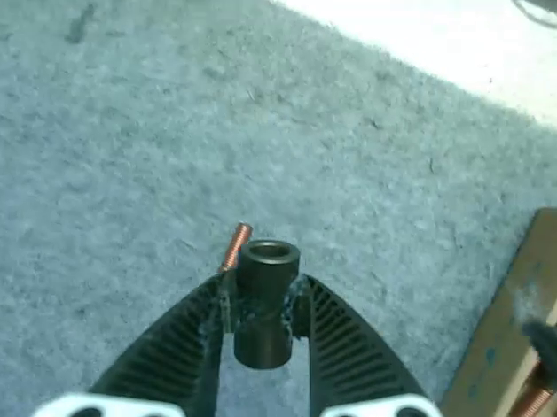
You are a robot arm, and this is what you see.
pixel column 513, row 127 → the dark sleeve at column 266, row 302 length	204 mm
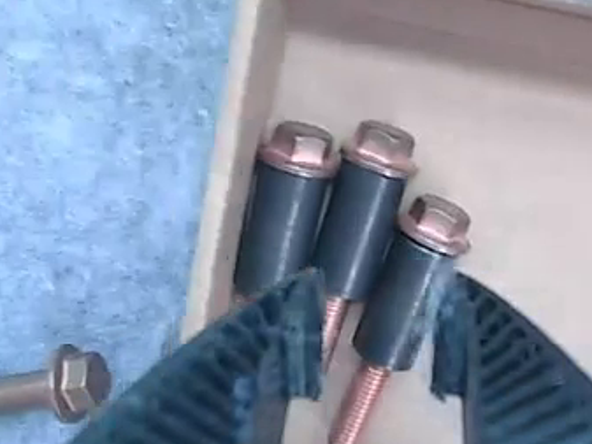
the box at column 580, row 165 → pixel column 99, row 402 length	146 mm
